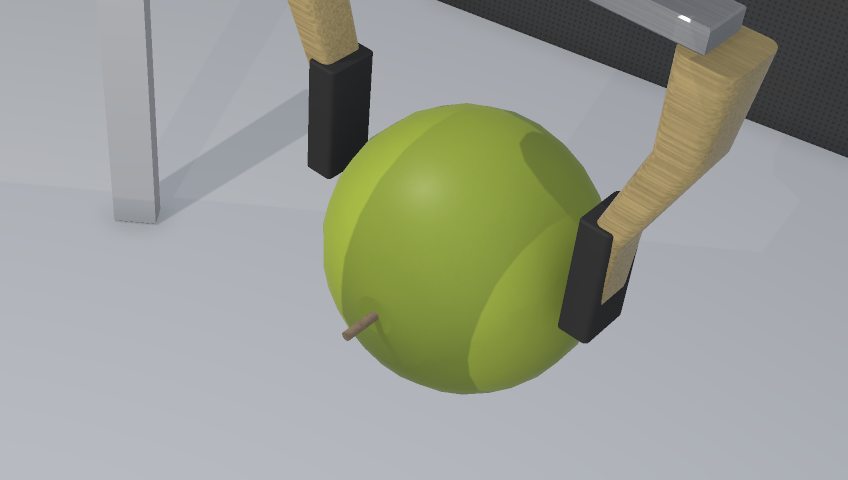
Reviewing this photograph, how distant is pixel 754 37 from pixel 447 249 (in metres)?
0.087

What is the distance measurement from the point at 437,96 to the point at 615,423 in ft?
2.592

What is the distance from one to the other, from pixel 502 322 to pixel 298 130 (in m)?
1.862

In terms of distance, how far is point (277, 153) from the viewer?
207.7cm

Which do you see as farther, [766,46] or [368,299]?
[368,299]

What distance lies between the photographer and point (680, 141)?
0.245m

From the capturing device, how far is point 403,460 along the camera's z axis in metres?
1.605

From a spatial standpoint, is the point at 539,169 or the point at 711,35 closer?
the point at 711,35

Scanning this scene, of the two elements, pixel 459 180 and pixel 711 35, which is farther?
pixel 459 180

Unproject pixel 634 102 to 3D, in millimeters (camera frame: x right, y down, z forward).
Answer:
(385, -251, 2298)

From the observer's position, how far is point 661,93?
2330 mm

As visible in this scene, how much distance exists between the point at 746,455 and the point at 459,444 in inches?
15.10

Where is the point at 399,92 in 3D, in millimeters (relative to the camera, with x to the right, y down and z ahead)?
(-44, -264, 2249)

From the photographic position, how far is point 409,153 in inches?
11.89

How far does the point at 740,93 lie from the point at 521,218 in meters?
0.071

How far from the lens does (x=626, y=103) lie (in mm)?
2293

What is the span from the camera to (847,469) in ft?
5.465

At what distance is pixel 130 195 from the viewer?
1.872 m

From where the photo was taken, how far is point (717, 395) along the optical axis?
1.747 metres

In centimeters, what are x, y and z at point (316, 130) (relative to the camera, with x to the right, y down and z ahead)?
(-2.8, -2.8, 32.5)
